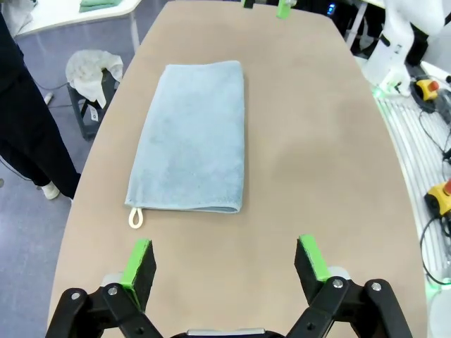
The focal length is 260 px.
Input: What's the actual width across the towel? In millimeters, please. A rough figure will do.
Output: about 184 millimeters
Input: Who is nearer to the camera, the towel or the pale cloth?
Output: the towel
